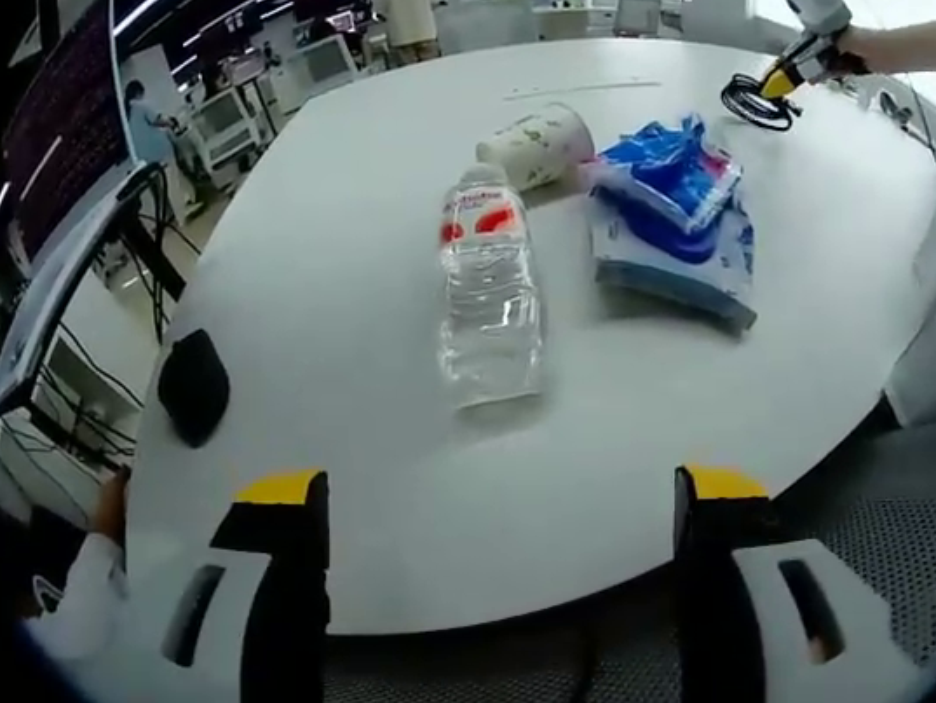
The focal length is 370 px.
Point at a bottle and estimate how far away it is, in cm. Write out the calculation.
Position in the image: (492, 341)
Endpoints: (445, 286), (535, 286)
Span in the image = 535 − 445 = 90 px
True span ≈ 4.5 cm
Distance = focal length × true span ÷ span in the image = 370 × 4.5 ÷ 90 = 18.5 cm
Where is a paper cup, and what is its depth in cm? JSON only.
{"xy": [537, 150], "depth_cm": 26.9}
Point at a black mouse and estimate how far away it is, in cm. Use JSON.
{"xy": [194, 386], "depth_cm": 19.6}
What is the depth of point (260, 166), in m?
0.515
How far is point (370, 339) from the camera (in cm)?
22.3
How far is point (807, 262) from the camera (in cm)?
21.7
